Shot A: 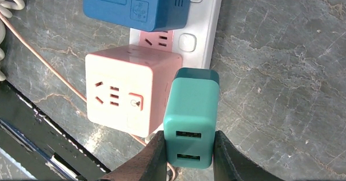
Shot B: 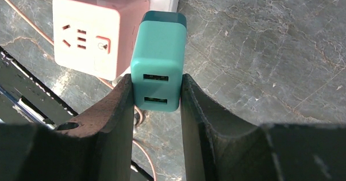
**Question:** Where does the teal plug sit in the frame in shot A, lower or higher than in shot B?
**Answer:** lower

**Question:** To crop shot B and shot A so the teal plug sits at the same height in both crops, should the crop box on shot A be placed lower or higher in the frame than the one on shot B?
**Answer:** lower

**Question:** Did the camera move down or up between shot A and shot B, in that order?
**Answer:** down

